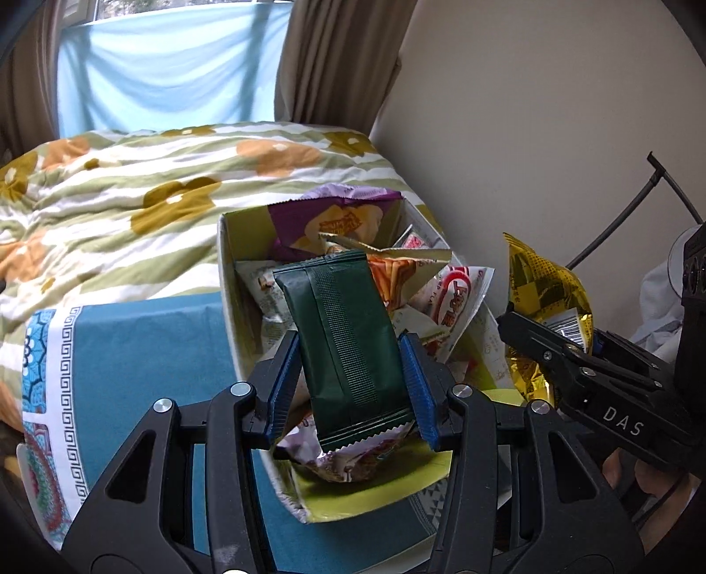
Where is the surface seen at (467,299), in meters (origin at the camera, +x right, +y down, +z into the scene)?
(0.113, 0.029, 0.252)

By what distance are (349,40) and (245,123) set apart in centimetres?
61.9

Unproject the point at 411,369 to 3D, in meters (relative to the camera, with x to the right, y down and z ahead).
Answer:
(0.023, 0.039, 0.100)

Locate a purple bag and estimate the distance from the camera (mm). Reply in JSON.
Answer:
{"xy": [322, 220], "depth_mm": 239}

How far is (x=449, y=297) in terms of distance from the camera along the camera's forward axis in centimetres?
24.0

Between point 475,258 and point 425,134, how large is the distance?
0.55 m

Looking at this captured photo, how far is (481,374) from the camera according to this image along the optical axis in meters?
0.26

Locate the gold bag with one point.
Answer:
(543,291)

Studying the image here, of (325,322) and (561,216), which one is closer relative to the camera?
(325,322)

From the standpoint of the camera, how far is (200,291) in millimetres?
479

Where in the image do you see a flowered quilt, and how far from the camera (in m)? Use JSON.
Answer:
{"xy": [132, 189], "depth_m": 0.586}

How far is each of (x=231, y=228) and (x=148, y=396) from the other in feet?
0.72

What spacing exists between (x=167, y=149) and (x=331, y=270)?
969 mm

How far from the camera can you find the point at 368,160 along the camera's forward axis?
99.7cm

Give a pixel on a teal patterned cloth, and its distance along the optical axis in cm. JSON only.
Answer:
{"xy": [145, 363], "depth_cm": 24.1}

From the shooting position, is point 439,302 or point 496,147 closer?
point 439,302

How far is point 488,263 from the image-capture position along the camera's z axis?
83.0cm

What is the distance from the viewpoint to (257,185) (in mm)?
743

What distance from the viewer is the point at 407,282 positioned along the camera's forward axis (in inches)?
8.15

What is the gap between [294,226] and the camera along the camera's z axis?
0.755 ft

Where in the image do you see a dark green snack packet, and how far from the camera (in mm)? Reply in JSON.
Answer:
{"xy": [343, 343], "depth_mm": 117}

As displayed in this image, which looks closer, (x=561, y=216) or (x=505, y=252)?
(x=561, y=216)
